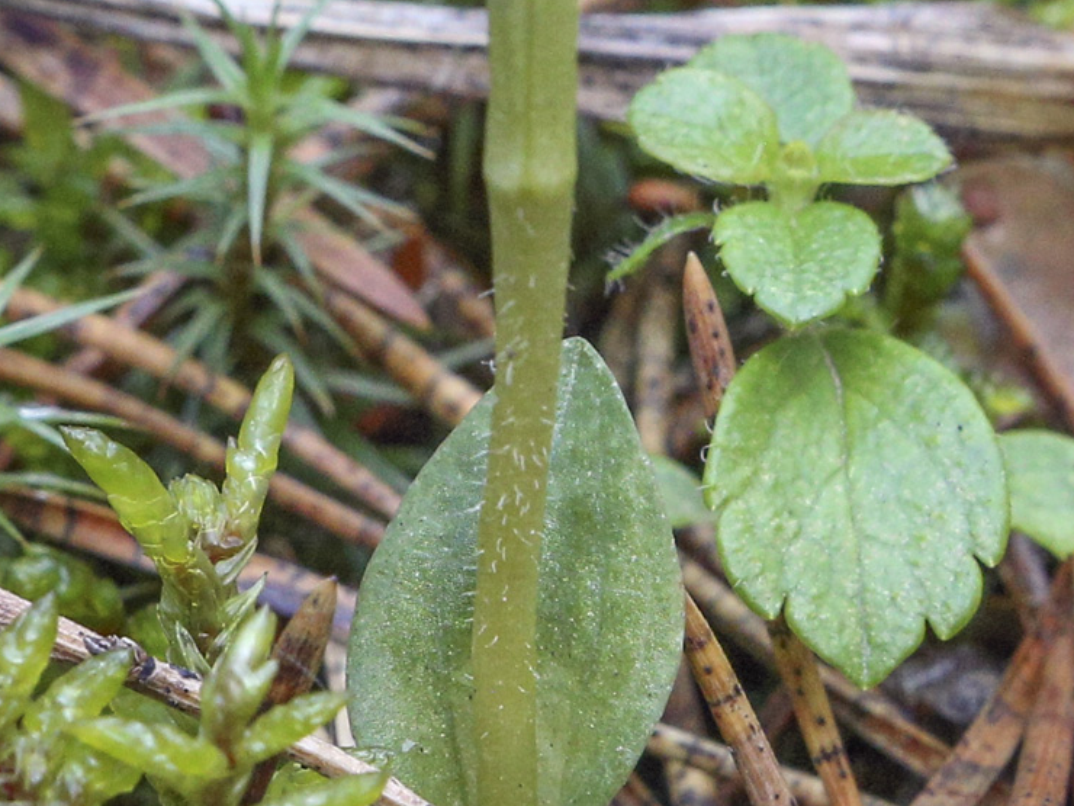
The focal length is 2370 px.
### Give me the width of the small round leaf @ (858,494), please.
around 1.1 cm

### Give me the range from the camera to the thin brown stick @ (391,802).
around 8.4 cm

### Tell me how far into the scene the upright green leaf @ (574,612) sits, measured from the camera.
around 8.9 cm

